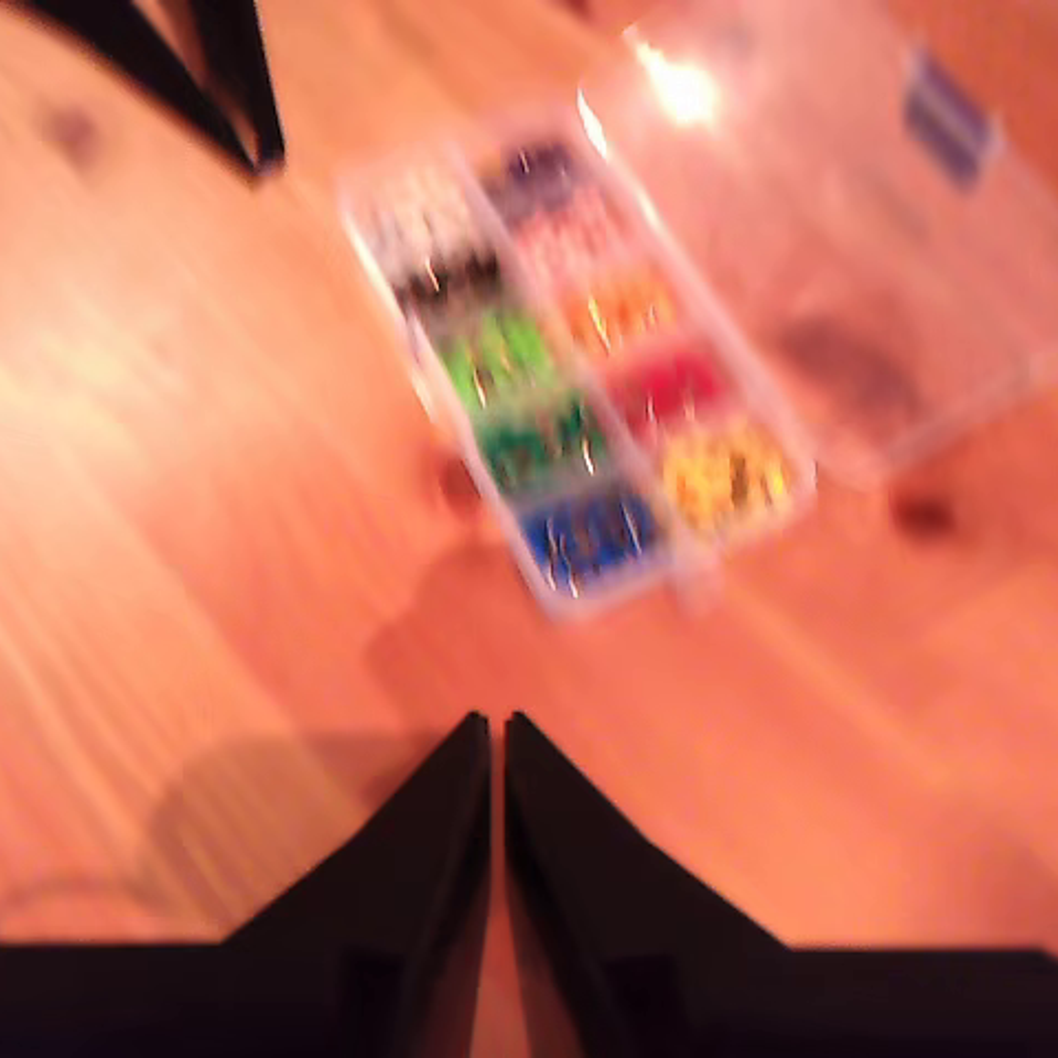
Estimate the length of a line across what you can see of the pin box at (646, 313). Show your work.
Real size ≈ 13.4 cm
Edges: (444, 429), (988, 119)
Size in pixels = √((988 − 444)² + (429 − 119)²) = 626 px
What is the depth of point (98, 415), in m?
0.25
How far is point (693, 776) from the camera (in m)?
0.20
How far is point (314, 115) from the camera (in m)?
0.28
